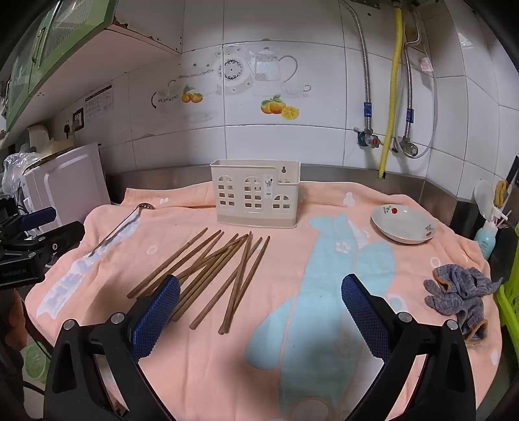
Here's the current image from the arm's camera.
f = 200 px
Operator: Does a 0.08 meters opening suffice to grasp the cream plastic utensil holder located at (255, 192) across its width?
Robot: No.
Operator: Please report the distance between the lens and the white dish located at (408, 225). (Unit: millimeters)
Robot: It's about 417 millimeters away.
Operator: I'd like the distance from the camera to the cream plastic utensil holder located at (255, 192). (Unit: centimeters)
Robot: It's about 42.3 centimeters away.
